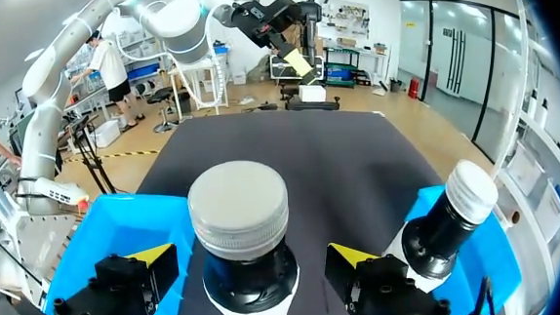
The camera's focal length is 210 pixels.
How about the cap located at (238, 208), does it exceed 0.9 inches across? yes
